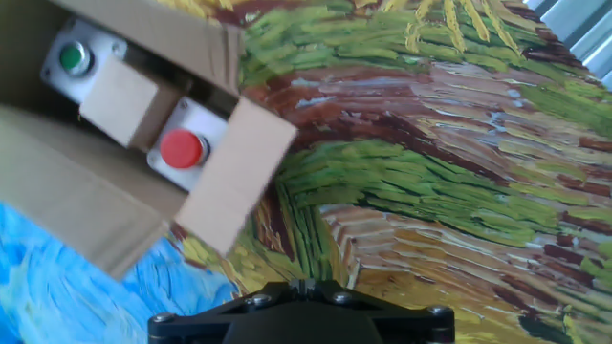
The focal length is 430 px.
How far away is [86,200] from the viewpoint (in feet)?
1.00

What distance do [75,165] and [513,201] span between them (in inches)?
14.81

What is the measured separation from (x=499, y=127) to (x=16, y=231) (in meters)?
0.53

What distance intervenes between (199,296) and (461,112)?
323mm

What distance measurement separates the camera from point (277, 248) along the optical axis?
0.44 metres

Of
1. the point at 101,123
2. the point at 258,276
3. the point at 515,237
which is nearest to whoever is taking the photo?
the point at 101,123

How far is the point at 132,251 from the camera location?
0.29 metres

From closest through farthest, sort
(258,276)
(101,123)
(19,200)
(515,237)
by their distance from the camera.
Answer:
(19,200) < (101,123) < (515,237) < (258,276)

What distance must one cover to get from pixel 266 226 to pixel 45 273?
0.853 feet

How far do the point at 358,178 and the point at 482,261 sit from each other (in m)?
0.14

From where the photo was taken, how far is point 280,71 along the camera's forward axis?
0.44 m

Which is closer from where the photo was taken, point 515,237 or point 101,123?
point 101,123

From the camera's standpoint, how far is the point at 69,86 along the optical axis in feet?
1.29

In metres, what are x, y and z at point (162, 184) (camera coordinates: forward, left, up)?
(0.374, 0.127, -0.015)

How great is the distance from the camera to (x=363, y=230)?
427mm

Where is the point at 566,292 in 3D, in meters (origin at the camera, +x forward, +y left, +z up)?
(0.398, -0.236, -0.114)

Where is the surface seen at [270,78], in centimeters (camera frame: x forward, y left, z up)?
(44.0, 3.9, 9.1)

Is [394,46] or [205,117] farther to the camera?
[394,46]

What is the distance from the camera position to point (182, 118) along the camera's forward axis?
37.6cm

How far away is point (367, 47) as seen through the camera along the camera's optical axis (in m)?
0.42

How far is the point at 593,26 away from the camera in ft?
1.30

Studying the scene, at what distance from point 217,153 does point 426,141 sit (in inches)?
8.32

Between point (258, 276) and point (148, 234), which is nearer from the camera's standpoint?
point (148, 234)
